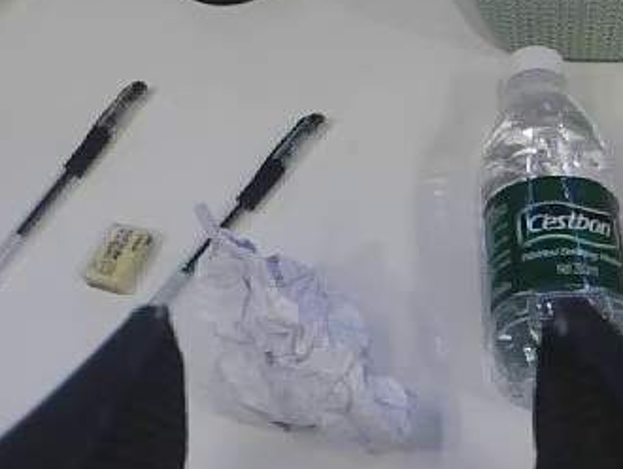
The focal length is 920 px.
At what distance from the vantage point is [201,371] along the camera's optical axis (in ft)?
1.44

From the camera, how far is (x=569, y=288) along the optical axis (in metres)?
0.36

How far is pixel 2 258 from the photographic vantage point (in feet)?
1.62

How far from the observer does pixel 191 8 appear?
0.58 m

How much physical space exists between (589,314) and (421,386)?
0.31m

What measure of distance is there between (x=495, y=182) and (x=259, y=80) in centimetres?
18.0

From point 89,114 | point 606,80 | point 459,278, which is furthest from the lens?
point 89,114

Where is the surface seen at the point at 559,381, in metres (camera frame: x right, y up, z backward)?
(0.029, -0.017, -0.108)

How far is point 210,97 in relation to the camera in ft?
1.76

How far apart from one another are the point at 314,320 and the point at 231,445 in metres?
0.08

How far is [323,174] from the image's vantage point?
490mm

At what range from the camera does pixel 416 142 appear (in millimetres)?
491

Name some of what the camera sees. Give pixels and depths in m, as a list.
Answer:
- waste paper (293, 350): 0.377 m

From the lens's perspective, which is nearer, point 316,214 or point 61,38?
point 316,214

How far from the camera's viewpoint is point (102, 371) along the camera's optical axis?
100mm

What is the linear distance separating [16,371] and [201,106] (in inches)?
6.81

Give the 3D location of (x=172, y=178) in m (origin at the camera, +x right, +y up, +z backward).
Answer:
(-0.075, 0.030, -0.506)
